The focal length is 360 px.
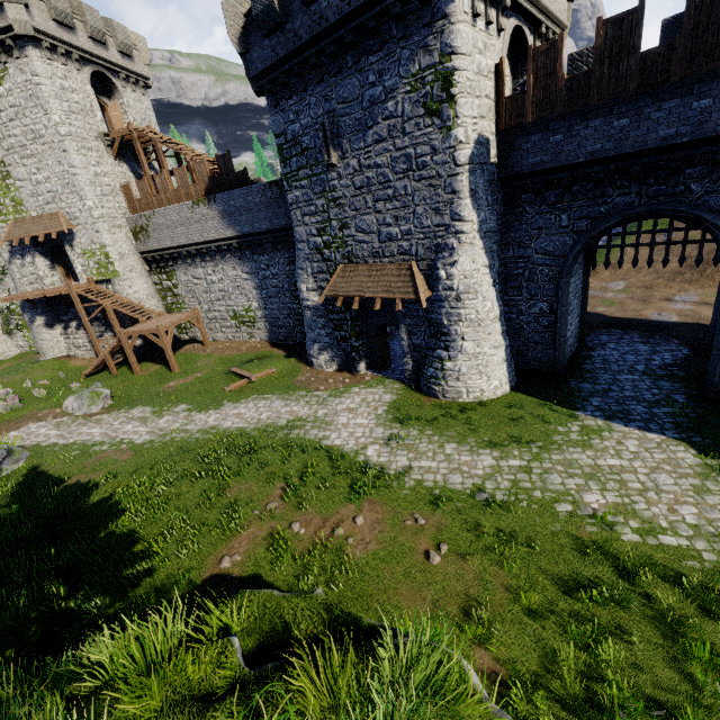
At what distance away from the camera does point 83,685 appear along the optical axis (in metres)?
4.12

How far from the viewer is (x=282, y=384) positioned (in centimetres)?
1992

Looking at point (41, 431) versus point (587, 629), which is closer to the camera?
point (587, 629)

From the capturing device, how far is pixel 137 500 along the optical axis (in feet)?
41.3

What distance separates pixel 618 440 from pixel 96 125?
116ft

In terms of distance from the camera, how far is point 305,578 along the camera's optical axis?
8305 mm

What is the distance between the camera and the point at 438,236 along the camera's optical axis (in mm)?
13938

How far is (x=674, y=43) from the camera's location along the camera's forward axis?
9.98 m

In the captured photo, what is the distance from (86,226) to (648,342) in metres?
35.2

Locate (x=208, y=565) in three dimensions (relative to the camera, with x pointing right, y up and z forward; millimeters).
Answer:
(-4036, -5476, 9602)

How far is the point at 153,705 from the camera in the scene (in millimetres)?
3561

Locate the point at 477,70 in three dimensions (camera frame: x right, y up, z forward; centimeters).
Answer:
(391, 964, 1198)

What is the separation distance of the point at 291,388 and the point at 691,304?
2449cm

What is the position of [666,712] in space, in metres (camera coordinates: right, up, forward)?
(4.82, -5.55, 5.66)

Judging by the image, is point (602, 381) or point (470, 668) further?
point (602, 381)

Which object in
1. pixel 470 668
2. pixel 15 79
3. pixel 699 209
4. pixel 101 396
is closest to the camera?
pixel 470 668

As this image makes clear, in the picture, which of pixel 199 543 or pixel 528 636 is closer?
pixel 528 636

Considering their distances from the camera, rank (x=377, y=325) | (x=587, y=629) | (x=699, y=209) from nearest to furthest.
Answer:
(x=587, y=629) < (x=699, y=209) < (x=377, y=325)

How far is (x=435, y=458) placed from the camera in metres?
12.2

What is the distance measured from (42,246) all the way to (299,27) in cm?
2560

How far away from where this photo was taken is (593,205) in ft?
43.0

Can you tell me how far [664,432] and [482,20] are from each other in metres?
14.6

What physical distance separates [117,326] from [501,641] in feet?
93.3
